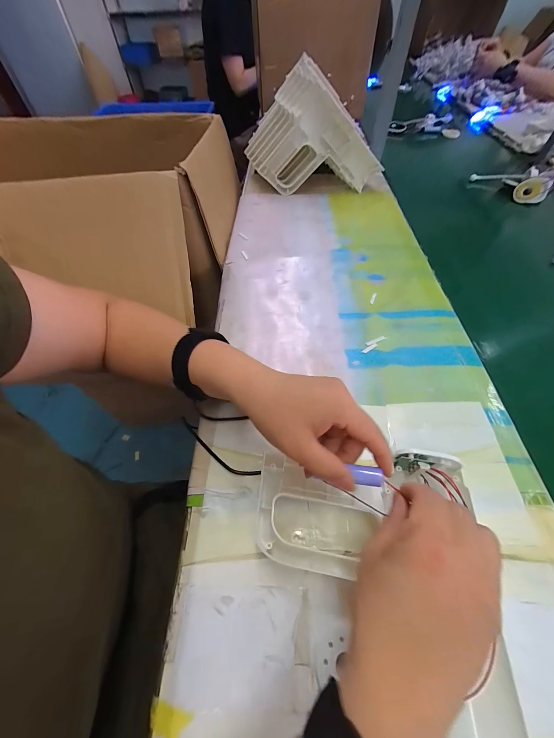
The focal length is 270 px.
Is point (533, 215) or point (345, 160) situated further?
point (533, 215)

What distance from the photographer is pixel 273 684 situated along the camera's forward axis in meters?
0.194

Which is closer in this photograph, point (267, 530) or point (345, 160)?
point (267, 530)

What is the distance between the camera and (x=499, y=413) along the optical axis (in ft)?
1.006

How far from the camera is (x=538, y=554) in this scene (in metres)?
0.232

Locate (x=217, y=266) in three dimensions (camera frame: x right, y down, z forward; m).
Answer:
(-0.106, -0.183, 0.484)

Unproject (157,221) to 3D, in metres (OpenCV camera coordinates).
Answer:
(-0.194, -0.241, 0.443)

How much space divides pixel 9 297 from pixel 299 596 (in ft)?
1.034

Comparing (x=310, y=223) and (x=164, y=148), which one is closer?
(x=310, y=223)

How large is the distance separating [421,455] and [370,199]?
23.01 inches

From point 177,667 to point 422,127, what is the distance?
52.29 inches

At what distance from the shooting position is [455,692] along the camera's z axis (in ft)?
0.418

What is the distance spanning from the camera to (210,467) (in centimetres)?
28.3

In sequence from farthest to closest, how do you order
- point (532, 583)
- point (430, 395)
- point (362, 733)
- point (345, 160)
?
point (345, 160)
point (430, 395)
point (532, 583)
point (362, 733)

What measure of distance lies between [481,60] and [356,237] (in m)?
1.277

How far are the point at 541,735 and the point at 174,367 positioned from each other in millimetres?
360

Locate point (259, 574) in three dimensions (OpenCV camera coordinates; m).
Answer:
(-0.015, 0.177, 0.234)

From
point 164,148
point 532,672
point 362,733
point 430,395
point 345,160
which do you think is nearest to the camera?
point 362,733

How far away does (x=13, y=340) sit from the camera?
18.9 cm

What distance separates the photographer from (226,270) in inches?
18.82

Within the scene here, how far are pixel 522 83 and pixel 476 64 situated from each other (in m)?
0.207

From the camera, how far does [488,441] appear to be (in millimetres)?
284

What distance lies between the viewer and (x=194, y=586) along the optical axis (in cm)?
23.0
